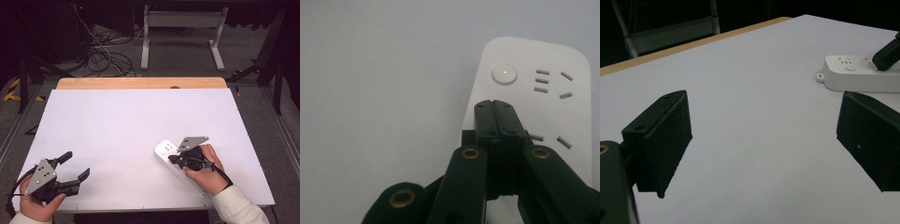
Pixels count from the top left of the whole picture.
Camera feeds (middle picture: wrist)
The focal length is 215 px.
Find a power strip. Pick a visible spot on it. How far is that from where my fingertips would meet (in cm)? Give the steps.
Where the fingertips would meet: pixel (484, 118), depth ≈ 11.2 cm
Power strip: pixel (554, 101), depth ≈ 11.8 cm
Forward = object depth - fingertip depth = 11.8 - 11.2 = 0.6 cm
Right of the fingertips ≈ 3.9 cm
Down from the fingertips ≈ -0.9 cm
Straight-line distance = √(forward² + right² + down²) = √(0.6² + 3.9² + (-0.9)²) = 4.0 cm
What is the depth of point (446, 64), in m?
0.17
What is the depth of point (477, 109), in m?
0.09
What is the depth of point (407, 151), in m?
0.14
